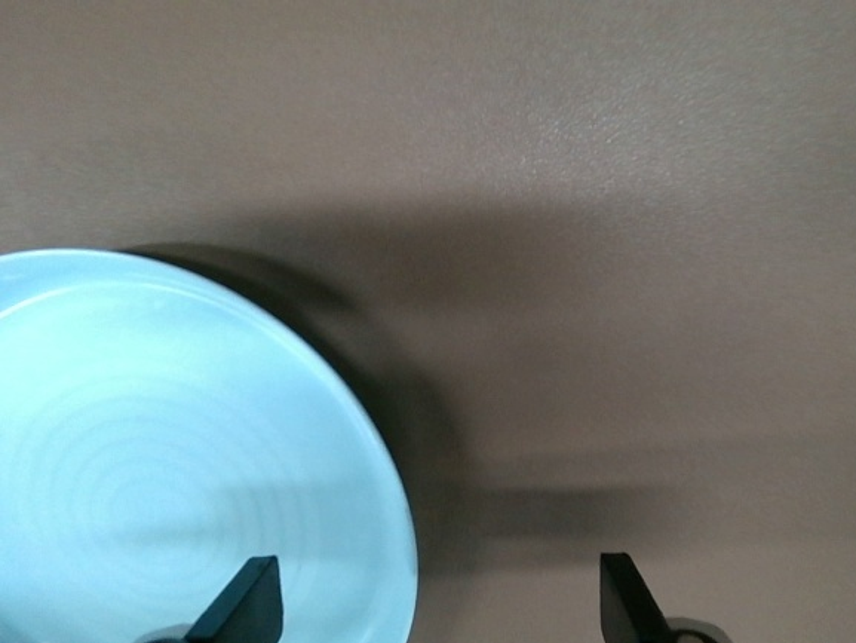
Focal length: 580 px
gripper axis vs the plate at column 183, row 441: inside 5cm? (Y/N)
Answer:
N
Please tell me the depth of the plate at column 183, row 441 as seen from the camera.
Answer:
18.6cm
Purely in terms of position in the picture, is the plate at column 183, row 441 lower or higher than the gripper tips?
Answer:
higher
